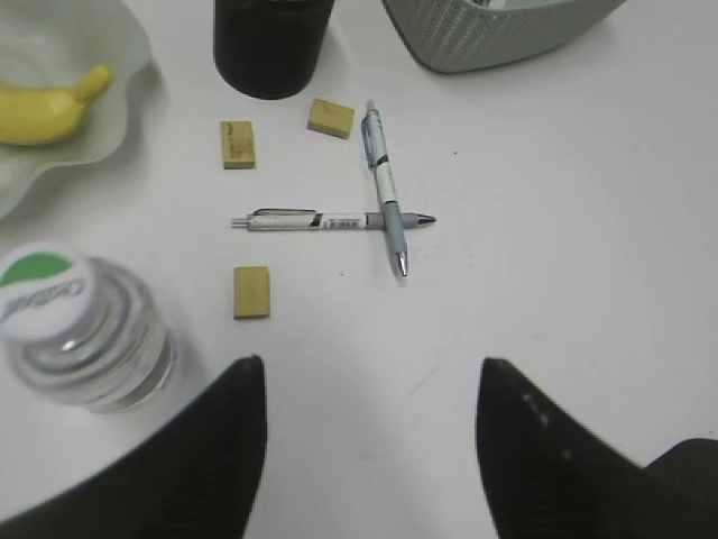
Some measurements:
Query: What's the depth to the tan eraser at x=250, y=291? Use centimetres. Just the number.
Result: 35.0
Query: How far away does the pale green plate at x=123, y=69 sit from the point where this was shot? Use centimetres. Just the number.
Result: 34.2
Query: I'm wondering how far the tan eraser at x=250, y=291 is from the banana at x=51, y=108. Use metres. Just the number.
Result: 0.160
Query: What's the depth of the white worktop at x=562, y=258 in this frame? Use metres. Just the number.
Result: 0.428
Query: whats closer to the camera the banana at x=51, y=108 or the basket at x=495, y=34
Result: banana
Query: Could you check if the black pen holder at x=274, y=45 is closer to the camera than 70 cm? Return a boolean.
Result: True
